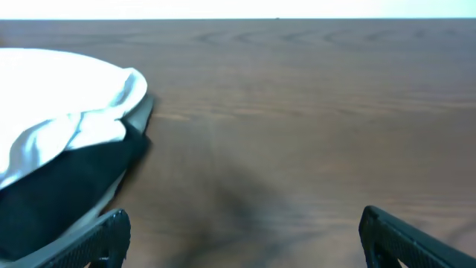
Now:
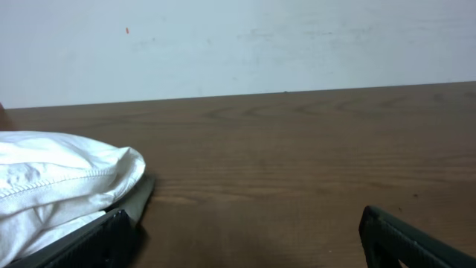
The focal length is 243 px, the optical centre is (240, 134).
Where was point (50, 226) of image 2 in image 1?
[81, 129]
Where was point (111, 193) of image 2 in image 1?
[121, 108]
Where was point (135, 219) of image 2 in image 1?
[141, 130]
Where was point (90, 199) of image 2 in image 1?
[105, 111]
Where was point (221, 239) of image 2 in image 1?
[210, 147]
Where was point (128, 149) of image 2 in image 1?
[132, 70]
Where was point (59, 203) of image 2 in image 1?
[83, 113]
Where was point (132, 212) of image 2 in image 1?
[138, 124]
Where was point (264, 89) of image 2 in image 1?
[257, 13]
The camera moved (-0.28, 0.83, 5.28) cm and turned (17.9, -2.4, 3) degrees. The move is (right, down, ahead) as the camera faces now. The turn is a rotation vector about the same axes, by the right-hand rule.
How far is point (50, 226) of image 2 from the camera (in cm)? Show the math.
Same point in image 1: (81, 129)
Lens distortion: small
Without the rotation = (81, 129) rotated by (-17.9, 2.4, -3) degrees = (90, 215)
Shift in x = 90 - 50 = 40 px
Pixels from centre = 90 - 240 = -150 px
Depth = (focal length × move right - pixels from centre × move ahead) / shift = (243 × (-0.28) - (-150) × 5.28) / 40 = (-68.04 - (-792)) / 40 = 723.96 / 40 = 18.1 cm
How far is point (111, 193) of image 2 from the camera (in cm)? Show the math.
Same point in image 1: (121, 108)
Lens distortion: small
Without the rotation = (121, 108) rotated by (-17.9, 2.4, -3) degrees = (132, 191)
Shift in x = 132 - 111 = 21 px
Pixels from centre = 132 - 240 = -108 px
Depth = (focal length × move right - pixels from centre × move ahead) / shift = (243 × (-0.28) - (-108) × 5.28) / 21 = (-68.04 - (-570.24)) / 21 = 502.2 / 21 = 23.9 cm
